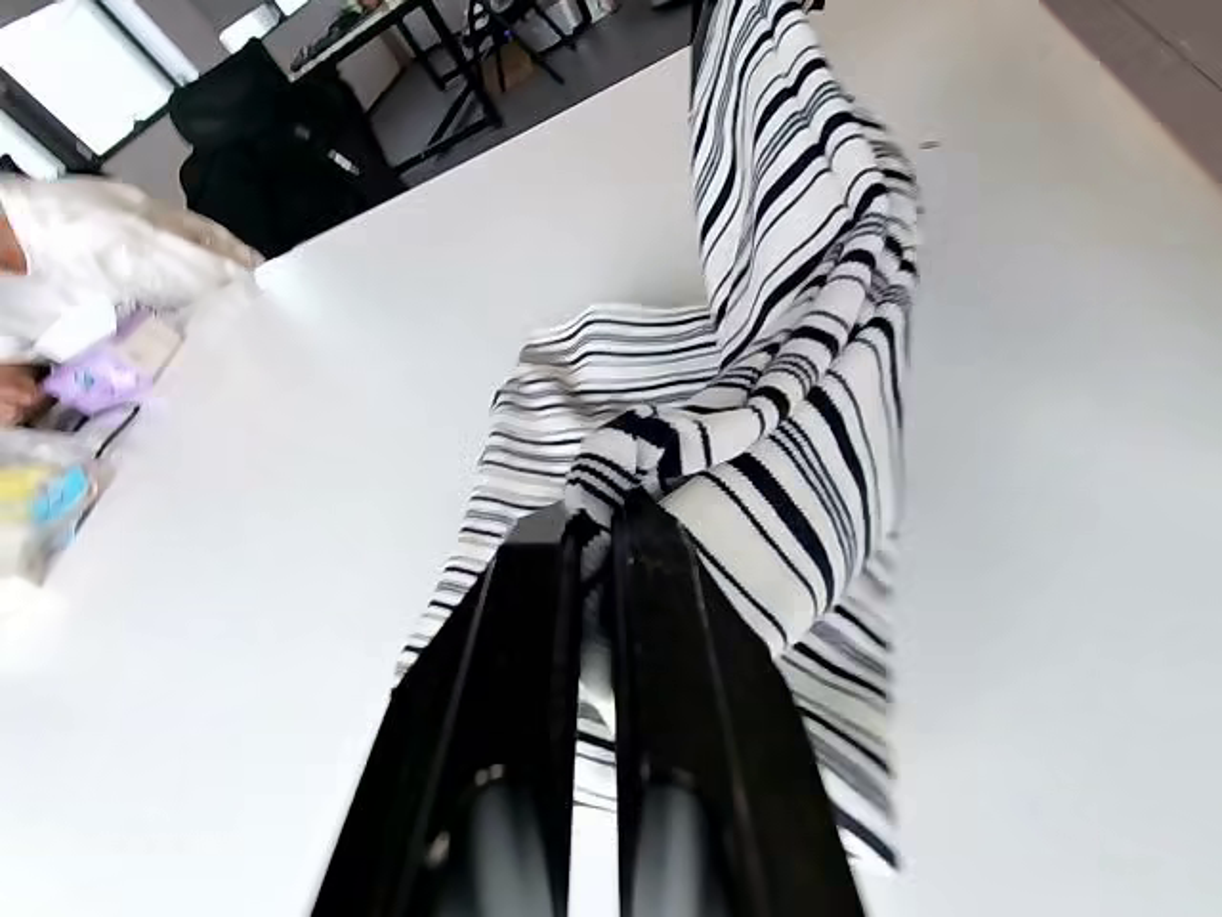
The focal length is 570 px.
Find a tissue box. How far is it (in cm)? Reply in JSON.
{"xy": [117, 371], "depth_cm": 69.7}
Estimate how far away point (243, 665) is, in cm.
29.6
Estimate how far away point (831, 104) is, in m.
0.14
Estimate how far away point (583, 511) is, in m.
0.09
